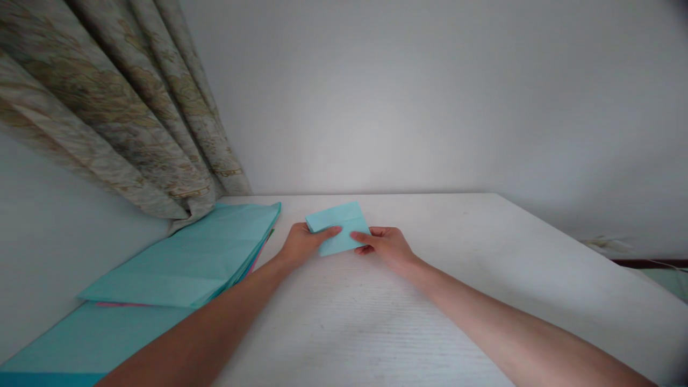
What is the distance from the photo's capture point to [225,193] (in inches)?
21.98

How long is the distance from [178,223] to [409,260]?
500 millimetres

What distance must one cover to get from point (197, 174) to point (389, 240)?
1.316 feet

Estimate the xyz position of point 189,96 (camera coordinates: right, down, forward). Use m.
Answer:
(-0.271, -0.221, 0.302)

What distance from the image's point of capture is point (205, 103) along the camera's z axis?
1.142 ft

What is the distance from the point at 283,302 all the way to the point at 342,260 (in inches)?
4.74

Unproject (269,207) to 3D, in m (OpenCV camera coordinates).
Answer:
(-0.196, 0.071, 0.473)

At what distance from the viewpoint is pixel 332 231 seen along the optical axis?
12.18 inches

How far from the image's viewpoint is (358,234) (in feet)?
1.016

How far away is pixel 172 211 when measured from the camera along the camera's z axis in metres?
0.343

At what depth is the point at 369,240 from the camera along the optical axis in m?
0.295

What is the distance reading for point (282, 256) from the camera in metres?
0.260

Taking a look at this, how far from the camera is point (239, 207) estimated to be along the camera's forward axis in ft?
1.577

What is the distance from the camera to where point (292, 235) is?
11.40 inches

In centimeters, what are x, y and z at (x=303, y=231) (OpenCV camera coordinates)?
(-6.1, 9.9, 28.9)

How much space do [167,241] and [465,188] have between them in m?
0.812
